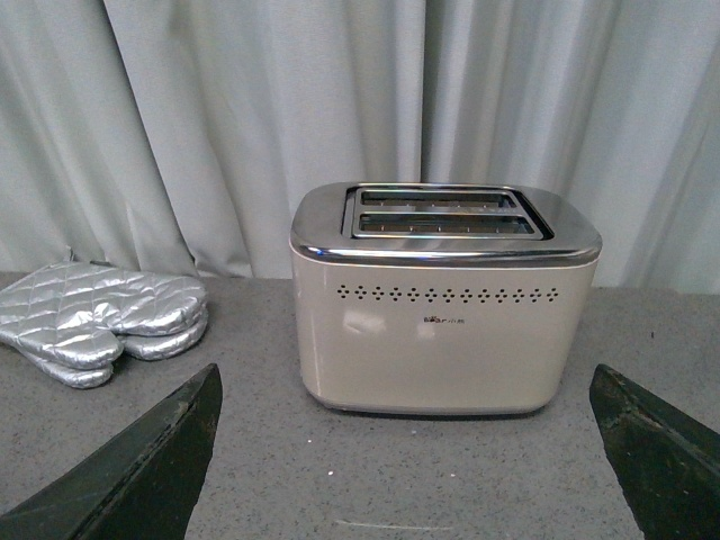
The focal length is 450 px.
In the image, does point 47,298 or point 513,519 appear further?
point 47,298

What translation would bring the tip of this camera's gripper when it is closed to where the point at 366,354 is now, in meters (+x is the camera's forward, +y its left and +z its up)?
(0.281, 0.003, -0.045)

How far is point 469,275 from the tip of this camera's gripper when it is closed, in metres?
0.247

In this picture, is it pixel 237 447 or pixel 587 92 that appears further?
pixel 587 92

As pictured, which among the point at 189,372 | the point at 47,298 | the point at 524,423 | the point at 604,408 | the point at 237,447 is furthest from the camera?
the point at 47,298

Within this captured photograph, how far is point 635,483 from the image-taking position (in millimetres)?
85

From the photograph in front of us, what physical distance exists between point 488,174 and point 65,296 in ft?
1.846

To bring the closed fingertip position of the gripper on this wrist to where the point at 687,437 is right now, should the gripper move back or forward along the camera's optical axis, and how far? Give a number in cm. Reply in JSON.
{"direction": "back", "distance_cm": 2.6}

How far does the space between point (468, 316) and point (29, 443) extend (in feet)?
1.334

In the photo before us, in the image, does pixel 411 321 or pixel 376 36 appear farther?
pixel 376 36

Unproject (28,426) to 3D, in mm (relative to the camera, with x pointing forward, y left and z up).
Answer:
(419, 313, -143)

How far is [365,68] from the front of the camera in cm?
51.3

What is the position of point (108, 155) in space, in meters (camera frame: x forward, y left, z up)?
(0.540, 0.306, 0.145)

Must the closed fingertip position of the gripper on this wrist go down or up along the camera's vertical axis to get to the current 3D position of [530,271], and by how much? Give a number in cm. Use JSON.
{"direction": "up", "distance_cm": 2.5}

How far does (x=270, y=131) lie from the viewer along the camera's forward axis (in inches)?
21.83

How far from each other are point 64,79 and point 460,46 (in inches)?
17.68

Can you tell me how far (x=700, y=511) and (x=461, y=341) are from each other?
0.299 m

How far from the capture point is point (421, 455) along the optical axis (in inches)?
15.43

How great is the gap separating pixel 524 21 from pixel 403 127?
7.14 inches

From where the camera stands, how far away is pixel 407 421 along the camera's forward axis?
42.3 centimetres

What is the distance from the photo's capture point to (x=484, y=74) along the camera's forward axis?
21.46 inches

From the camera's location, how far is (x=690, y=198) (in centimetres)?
60.0

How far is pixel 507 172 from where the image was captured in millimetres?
591

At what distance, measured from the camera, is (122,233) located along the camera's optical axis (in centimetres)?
61.9

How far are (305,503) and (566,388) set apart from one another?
0.942ft

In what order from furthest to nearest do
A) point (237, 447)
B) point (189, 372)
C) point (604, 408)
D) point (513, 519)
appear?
1. point (189, 372)
2. point (237, 447)
3. point (513, 519)
4. point (604, 408)

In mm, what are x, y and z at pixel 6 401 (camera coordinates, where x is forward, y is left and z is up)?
(448, 358, -127)
